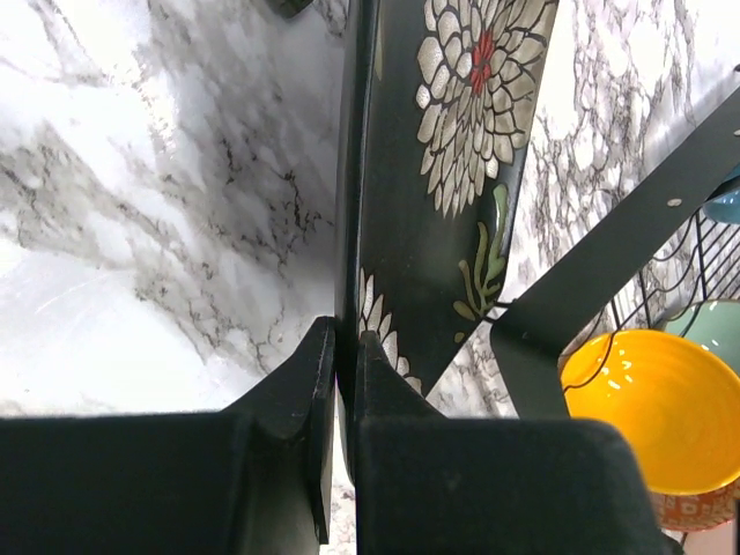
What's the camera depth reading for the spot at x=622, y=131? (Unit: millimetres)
351
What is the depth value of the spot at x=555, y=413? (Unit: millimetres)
269
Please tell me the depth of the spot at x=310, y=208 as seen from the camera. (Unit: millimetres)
230
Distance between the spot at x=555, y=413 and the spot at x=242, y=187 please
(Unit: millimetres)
217
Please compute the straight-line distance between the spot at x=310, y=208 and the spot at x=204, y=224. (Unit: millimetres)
53
